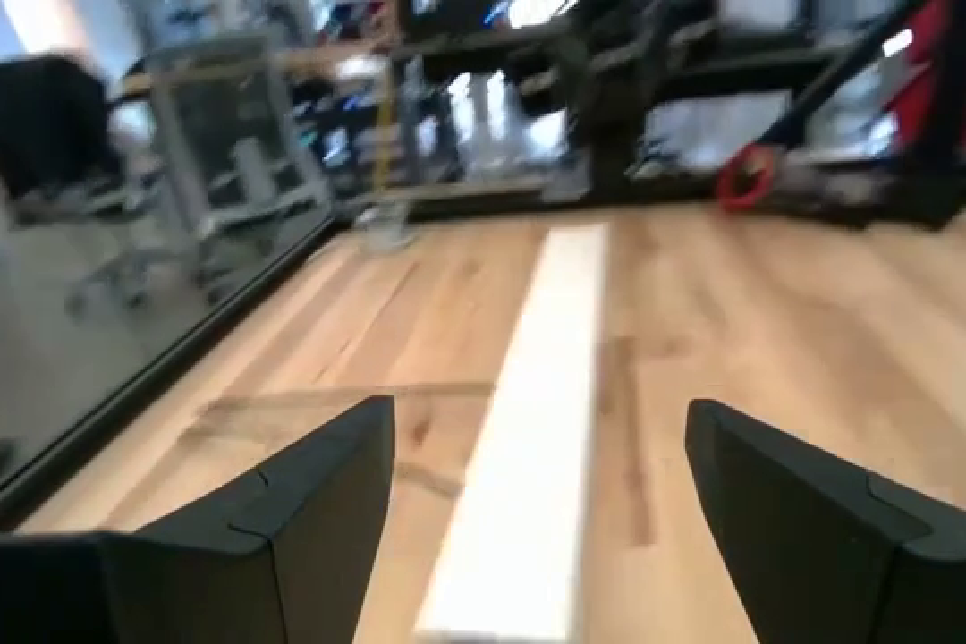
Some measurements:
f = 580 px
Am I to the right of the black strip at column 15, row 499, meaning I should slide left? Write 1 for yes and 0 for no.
1
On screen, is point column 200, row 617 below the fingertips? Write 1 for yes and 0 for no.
1
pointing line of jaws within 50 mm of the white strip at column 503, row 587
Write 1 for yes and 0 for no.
0
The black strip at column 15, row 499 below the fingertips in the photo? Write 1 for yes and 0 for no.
1
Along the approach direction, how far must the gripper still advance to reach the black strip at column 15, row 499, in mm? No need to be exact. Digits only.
203
